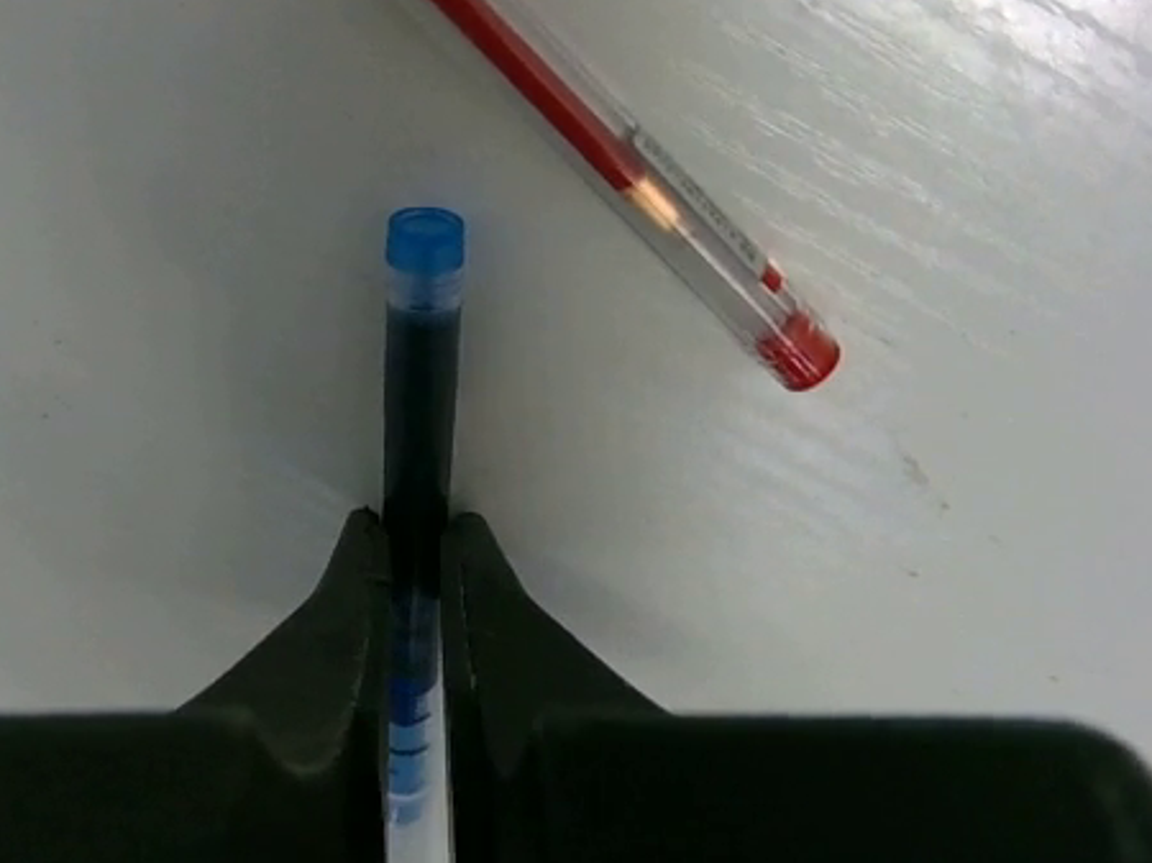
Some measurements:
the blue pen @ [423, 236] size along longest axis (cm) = 6.7
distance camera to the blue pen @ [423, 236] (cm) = 11.8
